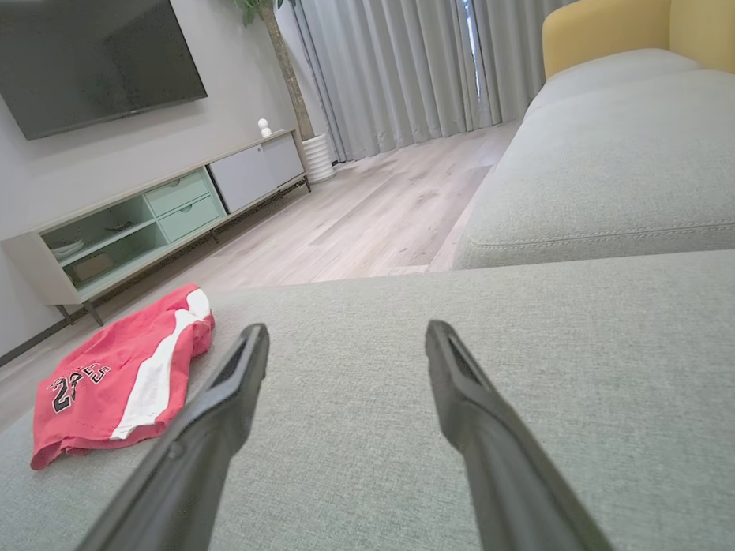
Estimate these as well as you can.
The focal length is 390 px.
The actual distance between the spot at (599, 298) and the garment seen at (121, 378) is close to 0.405 m.
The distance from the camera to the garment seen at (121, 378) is 0.335 m.
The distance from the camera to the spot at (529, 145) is 0.872 m.
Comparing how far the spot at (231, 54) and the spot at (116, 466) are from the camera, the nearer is the spot at (116, 466).
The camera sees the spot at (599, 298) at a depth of 0.293 m.
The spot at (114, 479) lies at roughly 0.258 m from the camera.
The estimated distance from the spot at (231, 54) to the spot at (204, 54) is 0.277 m.
